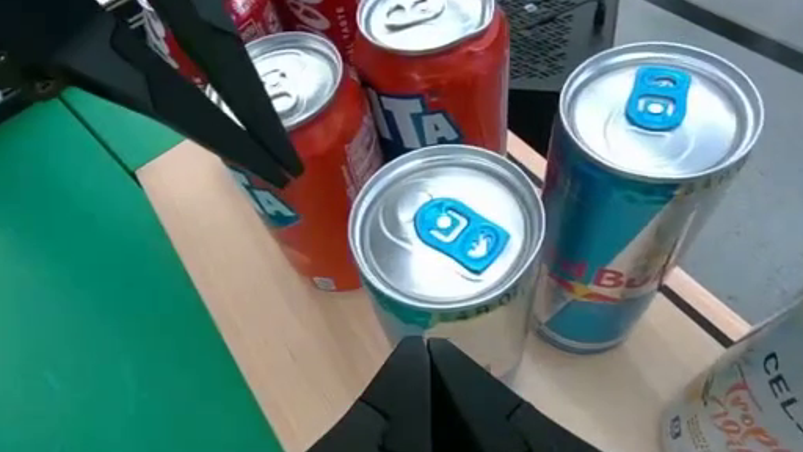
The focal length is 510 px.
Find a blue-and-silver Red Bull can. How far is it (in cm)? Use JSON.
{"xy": [650, 192], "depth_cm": 13.6}
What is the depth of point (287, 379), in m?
0.268
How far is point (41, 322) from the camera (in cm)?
37.1
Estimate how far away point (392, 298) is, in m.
0.132
